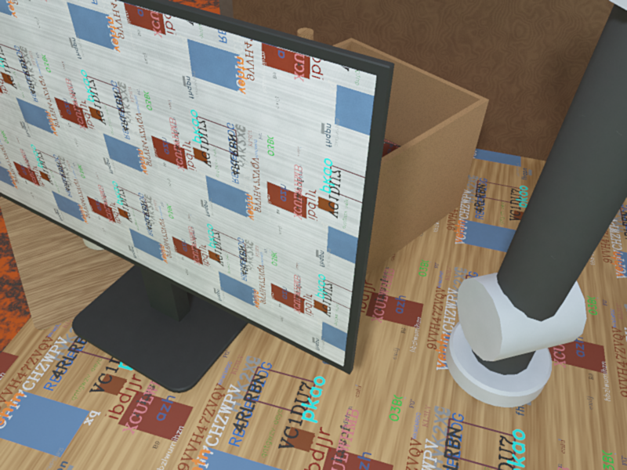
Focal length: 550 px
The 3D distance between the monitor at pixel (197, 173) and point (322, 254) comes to 150 mm.
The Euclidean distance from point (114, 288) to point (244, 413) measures 293 mm.
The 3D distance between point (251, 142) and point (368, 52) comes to 596 mm.
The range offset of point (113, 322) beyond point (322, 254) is 274 mm.
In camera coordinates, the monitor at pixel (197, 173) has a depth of 552 mm.
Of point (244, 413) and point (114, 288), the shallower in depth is point (244, 413).
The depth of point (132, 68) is 508 mm.
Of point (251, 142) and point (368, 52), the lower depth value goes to point (251, 142).
